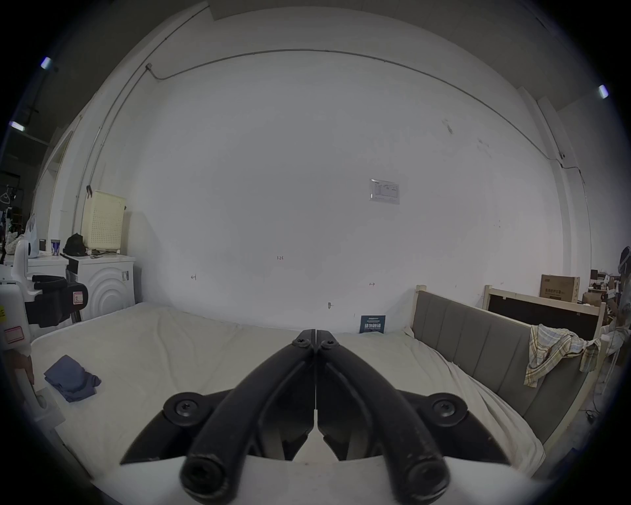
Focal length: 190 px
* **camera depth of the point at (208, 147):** 1173 mm
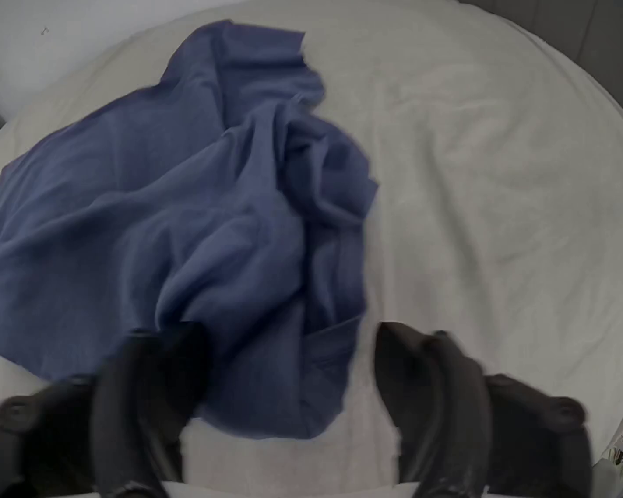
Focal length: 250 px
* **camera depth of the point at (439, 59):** 223 mm
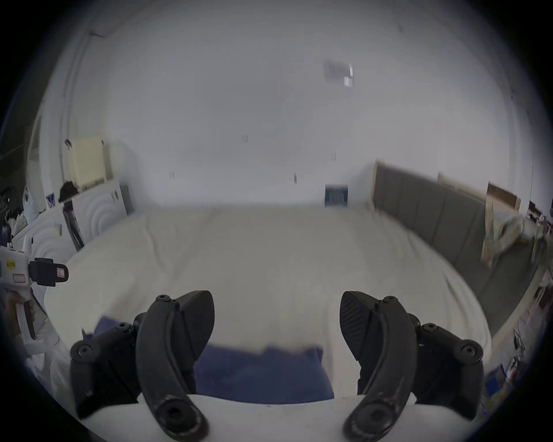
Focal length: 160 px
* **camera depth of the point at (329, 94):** 870 mm
